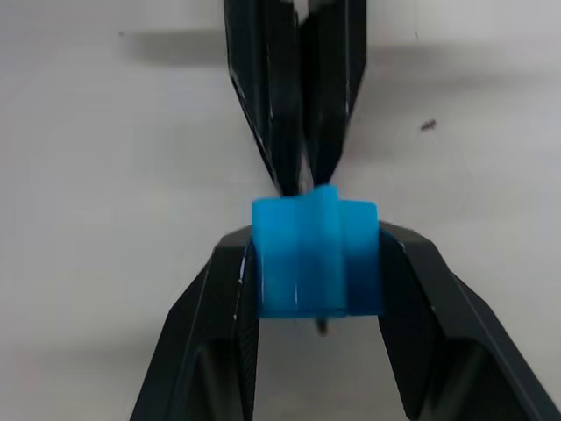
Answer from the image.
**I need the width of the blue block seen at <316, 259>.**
About 1.1 inches

